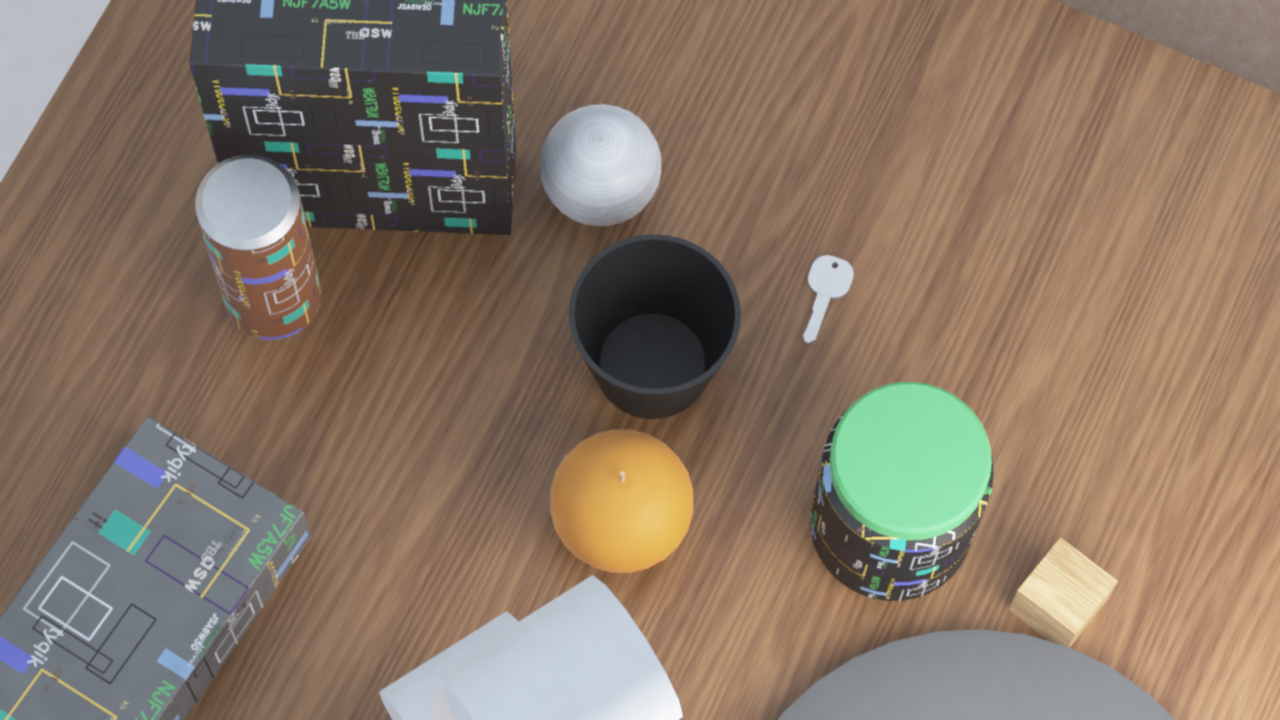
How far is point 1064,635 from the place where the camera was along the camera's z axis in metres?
1.541

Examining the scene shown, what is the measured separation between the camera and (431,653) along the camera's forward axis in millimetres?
1558

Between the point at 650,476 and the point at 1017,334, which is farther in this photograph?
the point at 1017,334

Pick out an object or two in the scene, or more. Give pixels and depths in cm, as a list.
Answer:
- cup [654, 322]: 162.2 cm
- cube [1062, 594]: 153.6 cm

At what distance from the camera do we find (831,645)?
61.52 inches

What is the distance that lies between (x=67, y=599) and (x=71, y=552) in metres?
0.025

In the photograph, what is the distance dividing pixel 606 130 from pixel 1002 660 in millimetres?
353

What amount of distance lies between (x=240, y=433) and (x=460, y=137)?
21.1 centimetres

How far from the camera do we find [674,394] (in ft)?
5.048

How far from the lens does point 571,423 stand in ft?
5.266

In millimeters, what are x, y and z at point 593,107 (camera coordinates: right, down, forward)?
(-25, -138, 1611)

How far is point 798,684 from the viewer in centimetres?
155.5

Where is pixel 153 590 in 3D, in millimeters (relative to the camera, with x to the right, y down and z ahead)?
(-250, 119, 1521)

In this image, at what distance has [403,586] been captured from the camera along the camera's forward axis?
1.571 meters

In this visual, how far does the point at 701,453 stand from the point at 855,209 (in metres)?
0.169

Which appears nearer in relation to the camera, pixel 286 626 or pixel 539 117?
pixel 286 626

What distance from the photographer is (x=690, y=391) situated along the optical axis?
154.8cm
